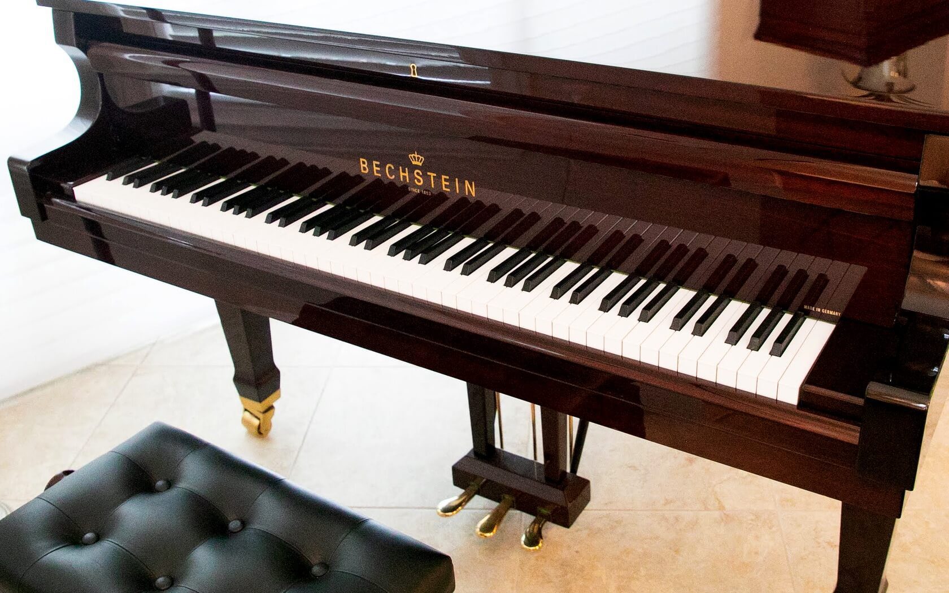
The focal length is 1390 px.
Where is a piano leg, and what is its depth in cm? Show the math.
Pixel: (252, 365)
Opposite edges: (239, 308), (266, 435)
Size in pixels = √((266 − 239)² + (435 − 308)²) = 130 px
True size ≈ 24.5 cm
Depth = focal length × true size ÷ size in pixels = 1390 × 24.5 ÷ 130 = 262.0 cm
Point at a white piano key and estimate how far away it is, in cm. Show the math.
Pixel: (803, 362)
Opposite edges: (781, 400), (827, 322)
Size in pixels = √((827 − 781)² + (400 − 322)²) = 91 px
True size ≈ 11.1 cm
Depth = focal length × true size ÷ size in pixels = 1390 × 11.1 ÷ 91 = 169.5 cm
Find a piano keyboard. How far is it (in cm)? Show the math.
Pixel: (506, 261)
Opposite edges: (79, 187), (831, 329)
Size in pixels = √((831 − 79)² + (329 − 187)²) = 765 px
True size ≈ 103.6 cm
Depth = focal length × true size ÷ size in pixels = 1390 × 103.6 ÷ 765 = 188.2 cm
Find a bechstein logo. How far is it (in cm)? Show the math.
Pixel: (418, 177)
Opposite edges: (358, 162), (474, 190)
Size in pixels = √((474 − 358)² + (190 − 162)²) = 119 px
True size ≈ 16.6 cm
Depth = focal length × true size ÷ size in pixels = 1390 × 16.6 ÷ 119 = 193.9 cm
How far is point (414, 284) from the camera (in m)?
1.910
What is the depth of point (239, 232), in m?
2.051
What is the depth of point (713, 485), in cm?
251.6
